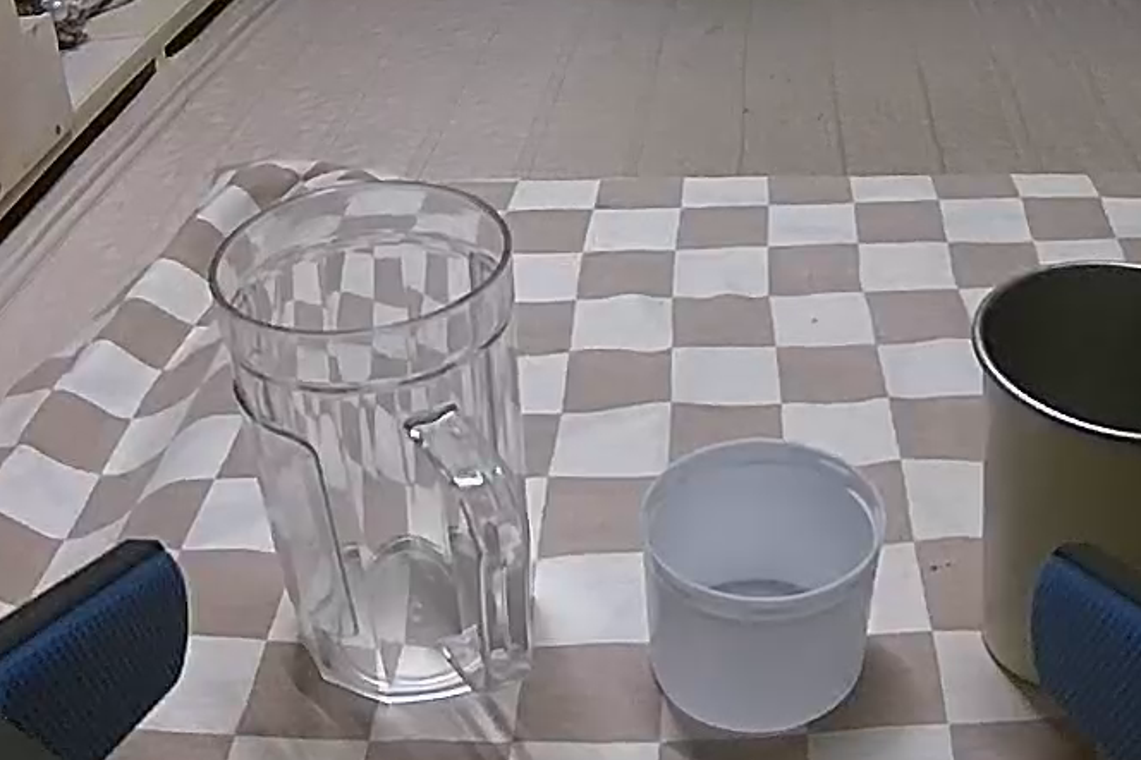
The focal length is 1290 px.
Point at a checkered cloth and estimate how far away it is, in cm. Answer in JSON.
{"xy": [683, 315], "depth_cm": 53.1}
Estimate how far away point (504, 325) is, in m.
0.32
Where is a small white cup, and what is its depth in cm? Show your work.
Location: (760, 540)
Endpoints: (762, 441), (762, 733)
Size in the image = 733 - 441 = 292 px
Physical size ≈ 8.5 cm
Depth = focal length × physical size / size in the image = 1290 × 8.5 / 292 = 37.6 cm
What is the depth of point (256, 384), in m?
0.32
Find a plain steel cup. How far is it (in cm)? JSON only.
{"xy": [1131, 384], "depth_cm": 35.1}
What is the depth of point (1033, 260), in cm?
55.3
